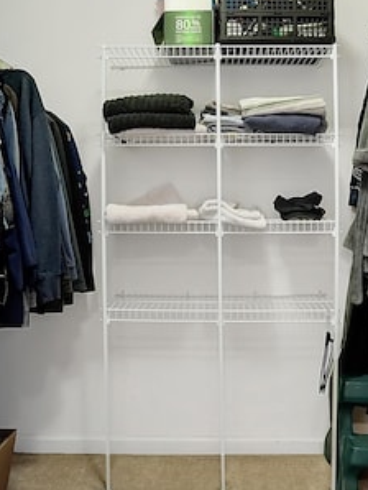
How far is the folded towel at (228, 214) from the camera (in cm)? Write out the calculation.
Opposite edges: (198, 208), (267, 222)
Physical span ≈ 28.3 cm
Span in pixels = √((267 − 198)² + (222 − 208)²) = 70 px
Focal length ≈ 590 px
Distance from the camera = focal length × physical span ÷ span in pixels = 590 × 28.3 ÷ 70 = 238.5 cm
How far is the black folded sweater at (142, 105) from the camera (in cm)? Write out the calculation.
Opposite edges: (102, 107), (193, 102)
Physical span ≈ 35.3 cm
Span in pixels = √((193 − 102)² + (107 − 102)²) = 91 px
Distance from the camera = focal length × physical span ÷ span in pixels = 590 × 35.3 ÷ 91 = 228.9 cm
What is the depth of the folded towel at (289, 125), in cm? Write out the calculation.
Opposite edges: (243, 124), (326, 124)
Physical span ≈ 32.6 cm
Span in pixels = 326 − 243 = 83 px
Distance from the camera = focal length × physical span ÷ span in pixels = 590 × 32.6 ÷ 83 = 231.7 cm
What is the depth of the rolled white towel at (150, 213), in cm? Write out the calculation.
Opposite edges: (104, 214), (198, 213)
Physical span ≈ 37.0 cm
Span in pixels = √((198 − 104)² + (214 − 213)²) = 94 px
Distance from the camera = focal length × physical span ÷ span in pixels = 590 × 37.0 ÷ 94 = 232.2 cm
